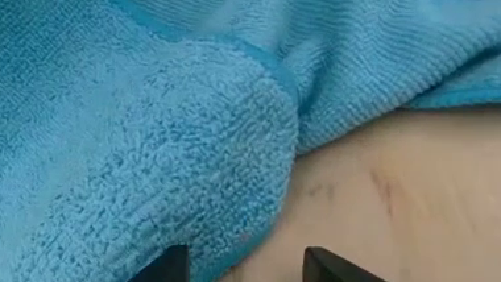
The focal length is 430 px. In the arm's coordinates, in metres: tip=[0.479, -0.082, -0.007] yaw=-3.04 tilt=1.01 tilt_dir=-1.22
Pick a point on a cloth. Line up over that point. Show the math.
Cloth: at (8, 133)
Spot straight below the gripper: (254, 269)
Error right in the image ≈ -0.080 m
Error up in the image ≈ 0.054 m
Image right, in the arm's axes = (cos(yaw), sin(yaw)) = (cos(-3.04), sin(-3.04)) = (-0.995, -0.101)
Image up, in the arm's axes = (-sin(yaw), cos(yaw)) = (0.101, -0.995)
Move = error right × image right + error up × image up = -0.080 × (-0.995, -0.101) + 0.054 × (0.101, -0.995) = (0.085, -0.046) m
New position = tip + move = (0.479, -0.082) + (0.085, -0.046) = (0.564, -0.128) m
Length of the move = √(0.085² + (-0.046)²) = 0.097 m
Already lined up (within 0.02 m)? 0.097 ≥ 0.02, so no
